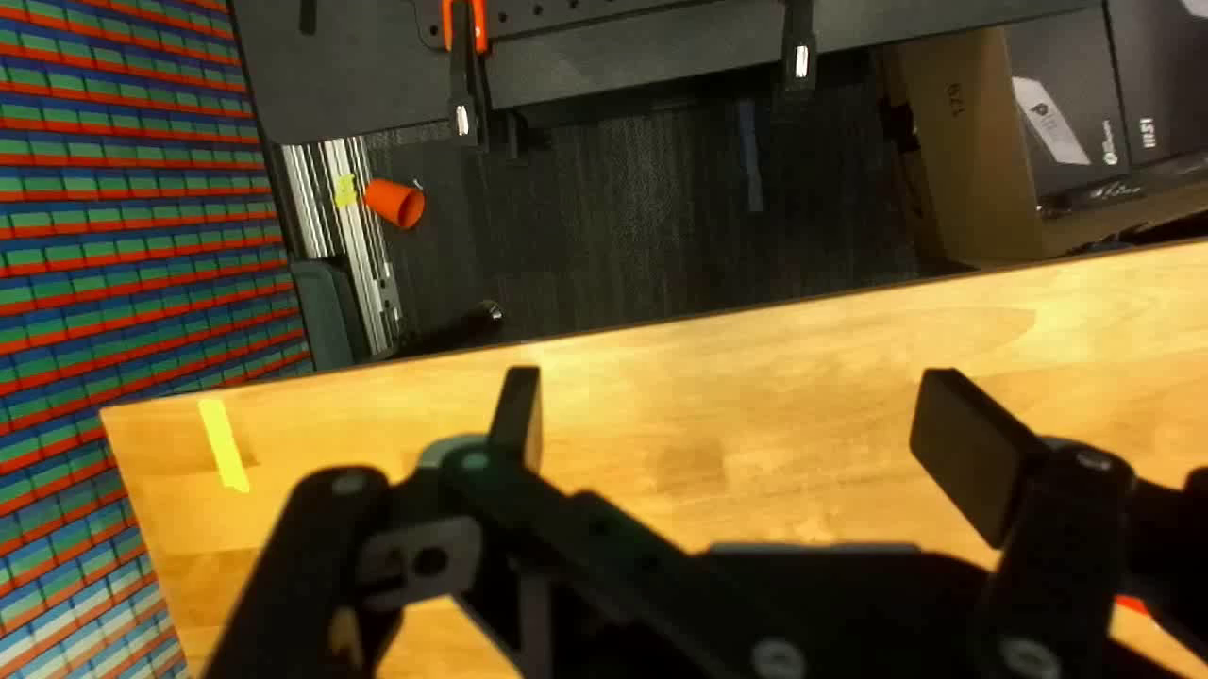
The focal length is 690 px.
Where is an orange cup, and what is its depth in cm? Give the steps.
Position in the image: (396, 201)
Opposite edges: (366, 187), (421, 214)
Span in pixels = √((421 − 366)² + (214 − 187)²) = 61 px
Actual span ≈ 11.1 cm
Distance = focal length × actual span / span in pixels = 690 × 11.1 / 61 = 125.6 cm
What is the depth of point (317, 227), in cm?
129.4
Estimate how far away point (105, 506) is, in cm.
83.4
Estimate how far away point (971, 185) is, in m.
0.85
